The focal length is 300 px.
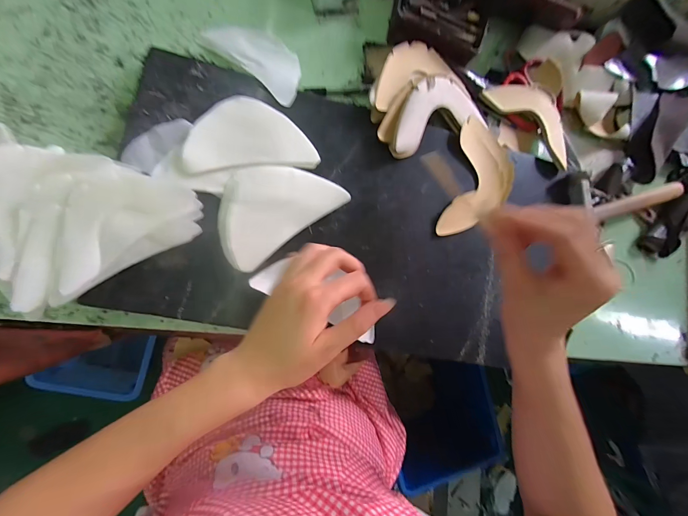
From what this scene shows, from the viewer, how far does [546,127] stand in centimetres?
43.8

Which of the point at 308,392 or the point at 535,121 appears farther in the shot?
the point at 535,121

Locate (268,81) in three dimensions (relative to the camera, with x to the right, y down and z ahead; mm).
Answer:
(-93, -218, 370)

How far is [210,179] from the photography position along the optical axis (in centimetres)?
34.1

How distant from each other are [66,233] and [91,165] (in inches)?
2.95

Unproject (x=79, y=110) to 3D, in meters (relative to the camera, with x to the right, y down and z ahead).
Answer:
(-0.309, -0.172, 0.350)

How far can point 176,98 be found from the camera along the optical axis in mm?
347

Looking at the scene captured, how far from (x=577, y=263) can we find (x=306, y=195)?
26.3 cm

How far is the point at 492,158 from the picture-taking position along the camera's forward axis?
414 millimetres

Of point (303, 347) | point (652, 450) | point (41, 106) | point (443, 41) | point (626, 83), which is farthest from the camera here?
point (652, 450)

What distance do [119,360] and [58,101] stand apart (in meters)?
0.92

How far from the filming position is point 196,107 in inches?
13.79

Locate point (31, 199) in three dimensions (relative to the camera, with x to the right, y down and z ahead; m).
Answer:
(-0.322, -0.060, 0.308)

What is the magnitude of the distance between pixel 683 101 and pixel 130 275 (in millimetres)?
845

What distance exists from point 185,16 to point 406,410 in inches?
44.12

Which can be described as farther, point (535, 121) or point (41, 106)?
point (535, 121)

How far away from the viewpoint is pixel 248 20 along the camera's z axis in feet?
1.31

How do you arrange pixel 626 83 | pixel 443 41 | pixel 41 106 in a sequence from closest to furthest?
pixel 41 106 → pixel 443 41 → pixel 626 83

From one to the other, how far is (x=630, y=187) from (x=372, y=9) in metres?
0.49

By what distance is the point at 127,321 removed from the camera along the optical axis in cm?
34.1

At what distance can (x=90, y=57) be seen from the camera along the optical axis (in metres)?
0.36

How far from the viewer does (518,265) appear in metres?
0.22

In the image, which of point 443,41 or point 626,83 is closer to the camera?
point 443,41
